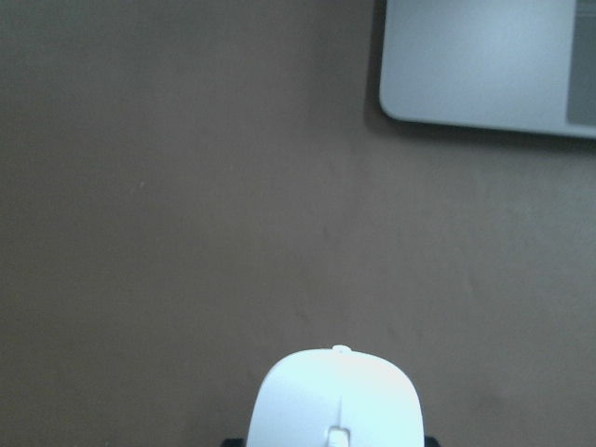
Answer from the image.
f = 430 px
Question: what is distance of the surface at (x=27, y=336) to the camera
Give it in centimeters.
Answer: About 19.4 centimeters

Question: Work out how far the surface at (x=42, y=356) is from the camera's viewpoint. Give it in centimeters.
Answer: About 19.4 centimeters

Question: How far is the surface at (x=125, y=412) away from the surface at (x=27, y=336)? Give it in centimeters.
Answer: About 5.5 centimeters

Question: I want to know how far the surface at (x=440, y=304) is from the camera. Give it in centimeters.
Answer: About 19.7 centimeters

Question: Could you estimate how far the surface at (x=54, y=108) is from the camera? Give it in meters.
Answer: About 0.194 meters

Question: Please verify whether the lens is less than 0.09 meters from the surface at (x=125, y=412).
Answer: Nope

